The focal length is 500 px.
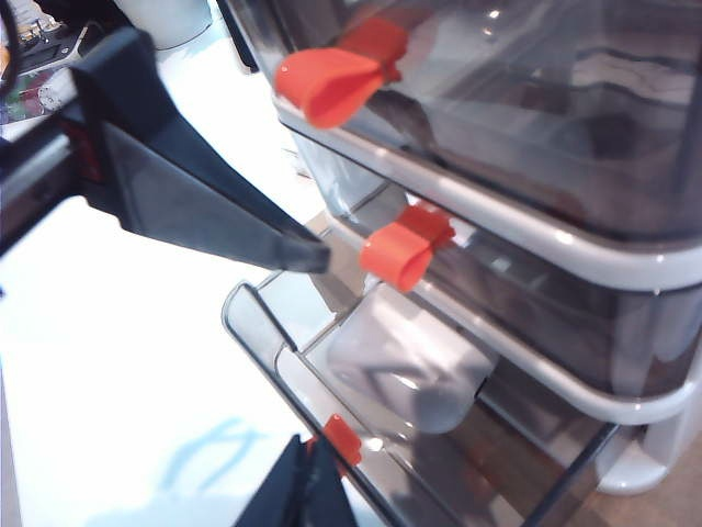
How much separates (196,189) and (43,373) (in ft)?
1.170

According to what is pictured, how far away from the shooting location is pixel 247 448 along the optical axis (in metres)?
0.301

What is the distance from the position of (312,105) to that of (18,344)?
46.9 cm

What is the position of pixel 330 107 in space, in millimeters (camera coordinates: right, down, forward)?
(-4, -25, 80)

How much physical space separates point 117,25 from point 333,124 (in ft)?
3.358

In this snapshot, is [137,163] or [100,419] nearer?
[137,163]

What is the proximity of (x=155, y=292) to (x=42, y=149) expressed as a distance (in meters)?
0.293

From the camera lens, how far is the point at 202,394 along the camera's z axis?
0.338m

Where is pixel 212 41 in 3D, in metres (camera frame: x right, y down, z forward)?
(-0.230, -0.350, 0.796)

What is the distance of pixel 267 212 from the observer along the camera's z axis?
132 mm

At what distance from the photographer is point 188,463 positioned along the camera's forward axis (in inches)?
12.05

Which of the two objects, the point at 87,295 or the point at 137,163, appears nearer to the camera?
the point at 137,163

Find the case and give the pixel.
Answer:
(406, 368)

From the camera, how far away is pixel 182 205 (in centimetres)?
14.0

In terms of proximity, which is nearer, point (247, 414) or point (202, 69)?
point (247, 414)

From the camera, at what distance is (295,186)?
0.465 metres

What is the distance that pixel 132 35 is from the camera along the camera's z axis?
0.440 feet

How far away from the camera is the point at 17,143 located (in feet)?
0.484
